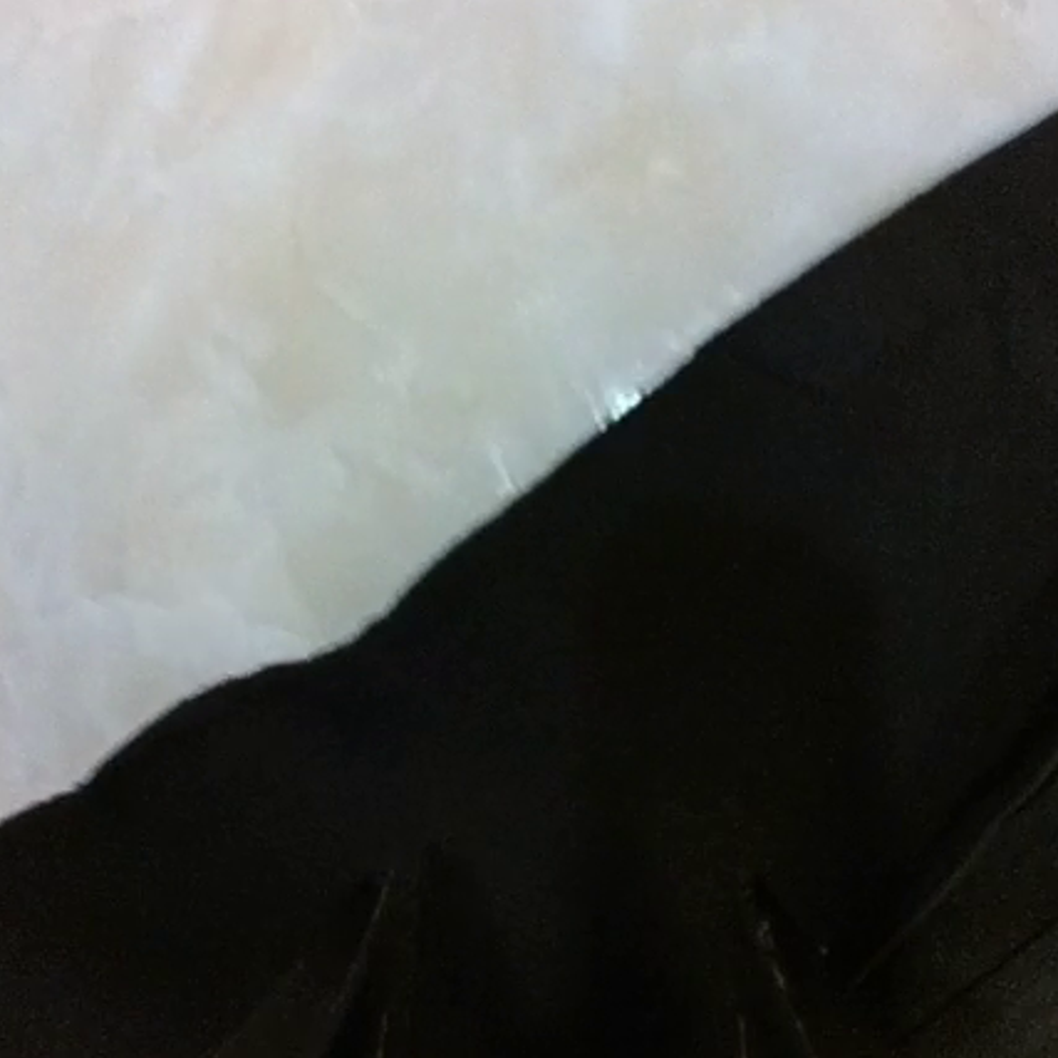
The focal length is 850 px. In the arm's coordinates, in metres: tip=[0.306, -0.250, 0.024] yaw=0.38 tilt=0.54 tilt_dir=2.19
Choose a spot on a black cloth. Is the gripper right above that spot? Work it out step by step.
Black cloth: at (937, 623)
Where the gripper would land: (568, 896)
Gap right in the image ≈ 0.047 m
Gap up in the image ≈ 0.035 m
Image right, in the arm's axes = (cos(yaw), sin(yaw)) = (cos(0.38), sin(0.38)) = (0.929, 0.371)
Image up, in the arm's axes = (-sin(yaw), cos(yaw)) = (-0.371, 0.929)
Move = gap right × image right + gap up × image up = 0.047 × (0.929, 0.371) + 0.035 × (-0.371, 0.929) = (0.031, 0.050) m
Target = tip + move = (0.306, -0.250) + (0.031, 0.050) = (0.337, -0.200) m
Distance to move = √(0.031² + 0.050²) = 0.059 m
Lined up (within 0.02 m)? 0.059 ≥ 0.02, so no
